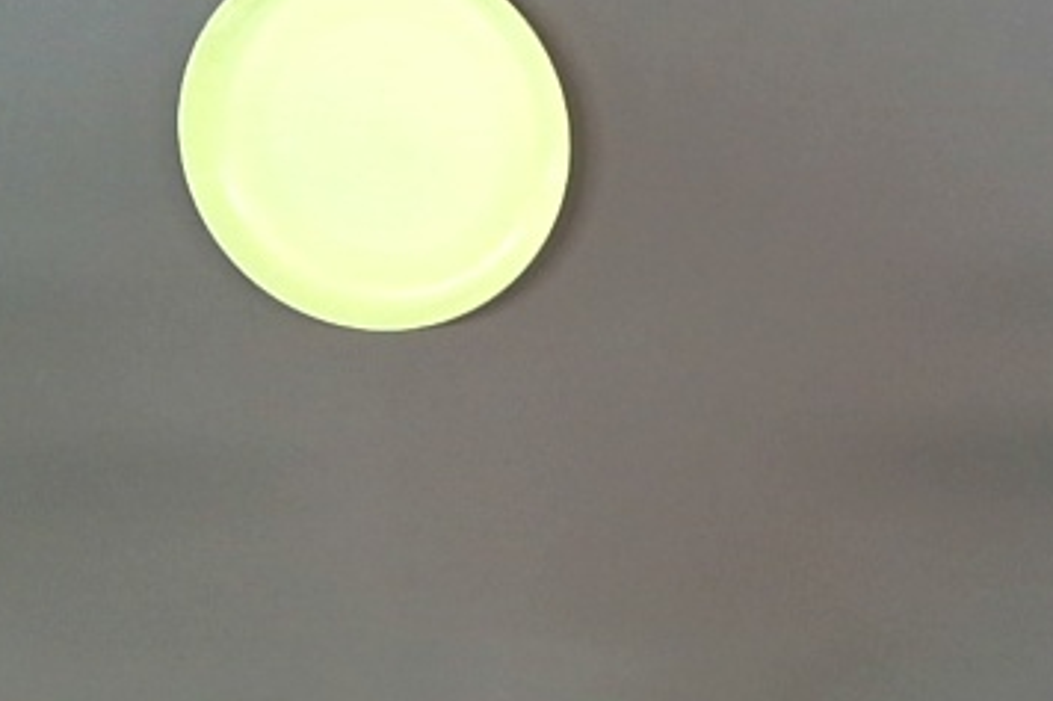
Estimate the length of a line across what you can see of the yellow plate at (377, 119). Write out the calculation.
Physical size: about 18.4 cm
Edge pixels: (241, 267), (506, 2)
Size in pixels = sqrt((506 - 241)^2 + (267 - 2)^2) = 375 px
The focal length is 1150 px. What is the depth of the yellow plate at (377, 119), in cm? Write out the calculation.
Distance = focal length * physical size / size in pixels = 1150 * 18.4 / 375 = 56.4 cm
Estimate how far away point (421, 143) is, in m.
0.559
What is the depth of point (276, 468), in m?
0.605
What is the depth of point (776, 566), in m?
0.626
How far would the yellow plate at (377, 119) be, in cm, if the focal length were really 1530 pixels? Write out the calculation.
Distance = focal length * physical size / size in pixels = 1530 * 18.4 / 375 = 75.1 cm
